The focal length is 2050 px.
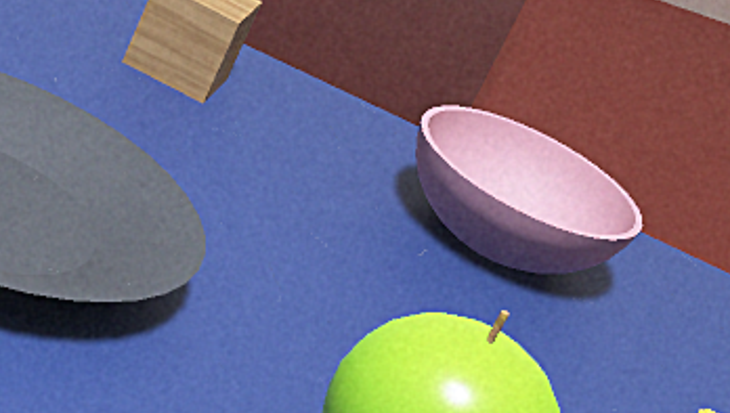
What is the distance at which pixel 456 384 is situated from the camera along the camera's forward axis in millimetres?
568

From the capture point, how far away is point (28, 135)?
706 millimetres

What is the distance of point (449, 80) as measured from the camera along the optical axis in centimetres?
264.5

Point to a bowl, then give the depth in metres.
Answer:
(527, 185), 0.864 metres

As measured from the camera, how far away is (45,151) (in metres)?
0.70

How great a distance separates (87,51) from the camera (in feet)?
2.70

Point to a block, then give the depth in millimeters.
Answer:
(191, 32), 818 millimeters
